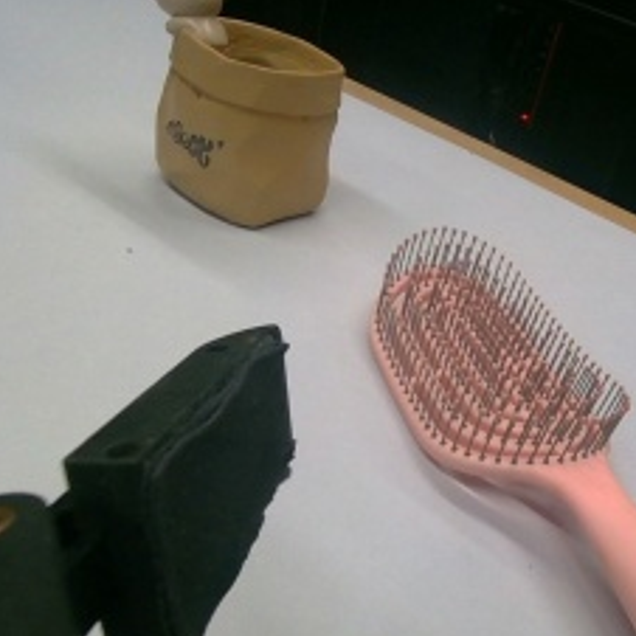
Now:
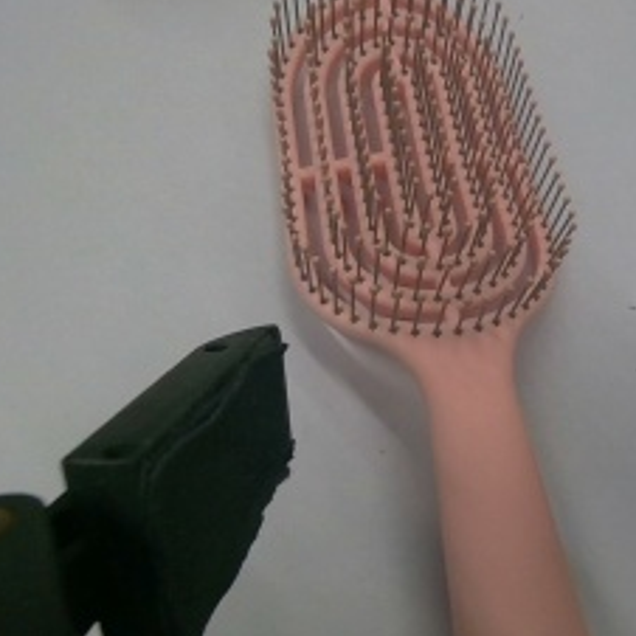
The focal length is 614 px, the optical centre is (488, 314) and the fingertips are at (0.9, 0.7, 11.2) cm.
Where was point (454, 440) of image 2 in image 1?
[602, 520]
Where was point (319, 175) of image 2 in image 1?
[424, 379]
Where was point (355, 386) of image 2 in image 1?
[493, 523]
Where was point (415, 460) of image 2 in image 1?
[558, 571]
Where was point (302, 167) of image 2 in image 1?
[409, 376]
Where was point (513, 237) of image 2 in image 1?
[573, 417]
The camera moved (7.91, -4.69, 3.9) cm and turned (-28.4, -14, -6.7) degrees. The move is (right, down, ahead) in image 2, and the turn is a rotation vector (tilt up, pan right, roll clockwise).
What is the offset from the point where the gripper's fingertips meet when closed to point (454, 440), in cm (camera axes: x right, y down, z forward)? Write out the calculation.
In image 1: (602, 520)
Lens distortion: small
Corrected for the turn = (602, 520) rotated by (28.4, 14, 6.7) degrees = (753, 231)
Parallax in x = 753 - 454 = 299 px
Pixels from centre = 753 - 488 = 265 px
Depth = (focal length * move right - pixels from centre * move ahead) / parallax = (614 * 7.91 - 265 * 3.9) / 299 = (4856.74 - 1033.5) / 299 = 3823.24 / 299 = 12.8 cm
Right of the camera = (x - centre x) * depth / focal length = (454 - 488) * 12.8 / 614 = -0.7 cm
Down from the camera = (y - centre y) * depth / focal length = (440 - 314) * 12.8 / 614 = 2.6 cm
From the fingertips = (right, down, depth) - fingertips = (-0.7, 2.6, 12.8) - (0.9, 0.7, 11.2) = (-1.6, 1.9, 1.6) cm
Between the fingers? no
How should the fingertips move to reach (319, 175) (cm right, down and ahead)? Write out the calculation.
In image 1: (424, 379)
Lens distortion: small
Corrected for the turn = (424, 379) rotated by (28.4, 14, 6.7) degrees = (590, 61)
Parallax in x = 590 - 319 = 271 px
Pixels from centre = 590 - 488 = 102 px
Depth = (focal length * move right - pixels from centre * move ahead) / parallax = (614 * 7.91 - 102 * 3.9) / 271 = (4856.74 - 397.8) / 271 = 4458.94 / 271 = 16.5 cm
Right of the camera = (x - centre x) * depth / focal length = (319 - 488) * 16.5 / 614 = -4.5 cm
Down from the camera = (y - centre y) * depth / focal length = (175 - 314) * 16.5 / 614 = -3.7 cm
From the fingertips = (right, down, depth) - fingertips = (-4.5, -3.7, 16.5) - (0.9, 0.7, 11.2) = (-5.4, -4.4, 5.3) cm
Between the fingers? no
